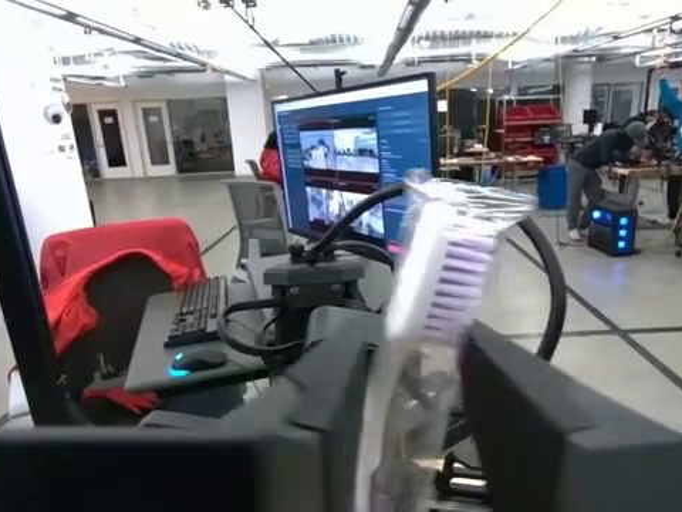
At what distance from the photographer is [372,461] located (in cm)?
10.3

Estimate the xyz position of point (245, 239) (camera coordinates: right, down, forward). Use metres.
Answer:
(-0.586, -0.101, 2.889)

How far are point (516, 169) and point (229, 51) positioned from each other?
3821 millimetres

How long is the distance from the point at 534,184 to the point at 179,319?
19.008ft

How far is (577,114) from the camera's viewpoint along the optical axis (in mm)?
5553

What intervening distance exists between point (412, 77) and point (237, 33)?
4858 mm

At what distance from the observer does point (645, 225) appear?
4691 millimetres

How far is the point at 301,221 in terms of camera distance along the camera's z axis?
1.443 meters

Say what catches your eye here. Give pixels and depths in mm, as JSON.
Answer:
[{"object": "wrapped brush", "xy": [439, 270], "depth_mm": 95}]

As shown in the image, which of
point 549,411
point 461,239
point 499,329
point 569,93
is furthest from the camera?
point 569,93

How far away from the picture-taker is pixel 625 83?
5.198 m

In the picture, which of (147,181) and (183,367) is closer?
(183,367)

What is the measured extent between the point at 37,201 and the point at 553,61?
18.227 ft

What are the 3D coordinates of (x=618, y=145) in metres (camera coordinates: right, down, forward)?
(2.880, -1.142, 4.590)

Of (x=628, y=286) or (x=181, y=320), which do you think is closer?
(x=181, y=320)

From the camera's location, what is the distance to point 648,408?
222.3 cm

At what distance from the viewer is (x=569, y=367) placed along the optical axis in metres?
2.619

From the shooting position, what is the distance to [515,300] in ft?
11.566
